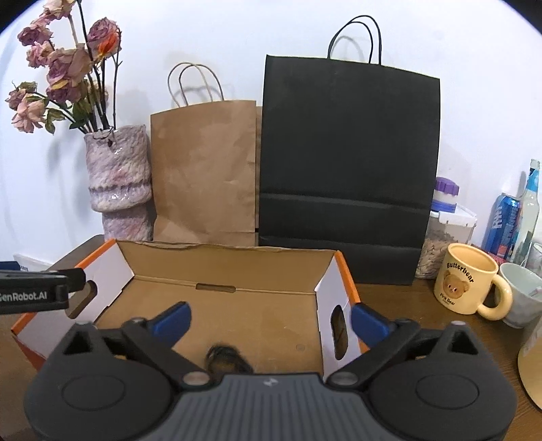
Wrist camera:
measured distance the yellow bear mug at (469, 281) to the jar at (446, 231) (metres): 0.095
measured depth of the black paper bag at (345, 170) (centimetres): 31.7
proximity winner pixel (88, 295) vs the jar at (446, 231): pixel (88, 295)
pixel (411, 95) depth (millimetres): 256
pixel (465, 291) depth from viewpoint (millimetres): 274
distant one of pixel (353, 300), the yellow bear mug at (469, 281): yellow bear mug at (469, 281)
